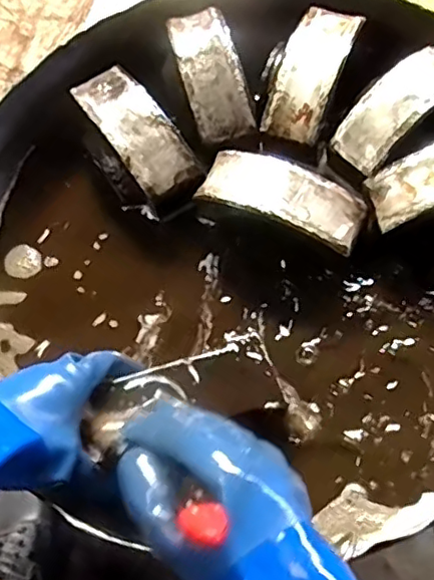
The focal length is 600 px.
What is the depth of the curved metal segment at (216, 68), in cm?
62.3
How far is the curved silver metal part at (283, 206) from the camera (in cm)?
56.9
